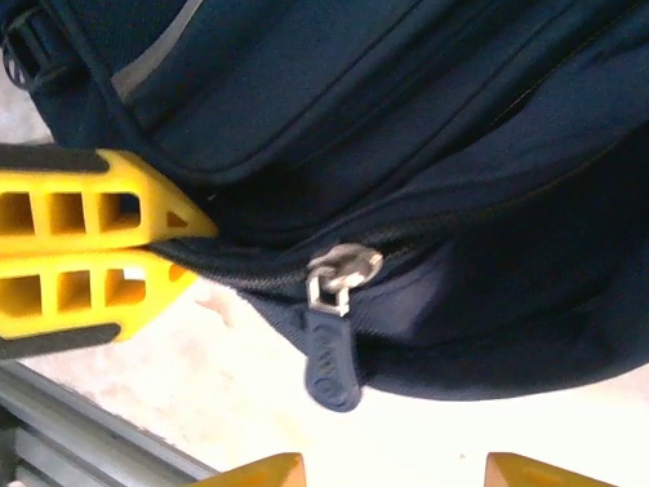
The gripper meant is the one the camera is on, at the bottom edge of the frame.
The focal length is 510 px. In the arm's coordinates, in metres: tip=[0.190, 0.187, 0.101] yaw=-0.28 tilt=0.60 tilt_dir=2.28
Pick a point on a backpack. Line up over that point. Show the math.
Backpack: pixel (479, 184)
Spot straight below the gripper: (527, 356)
Offset right in the image ≈ 0.003 m
Offset up in the image ≈ 0.055 m
Image right, in the arm's axes = (cos(yaw), sin(yaw)) = (cos(-0.28), sin(-0.28)) = (0.961, -0.276)
Image up, in the arm's axes = (-sin(yaw), cos(yaw)) = (0.276, 0.961)
Move = offset right × image right + offset up × image up = 0.003 × (0.961, -0.276) + 0.055 × (0.276, 0.961) = (0.018, 0.052) m
Target = tip + move = (0.190, 0.187) + (0.018, 0.052) = (0.208, 0.239) m
Length of the move = √(0.018² + 0.052²) = 0.055 m
Lined up before the move (within 0.02 m)? 0.055 ≥ 0.02, so no
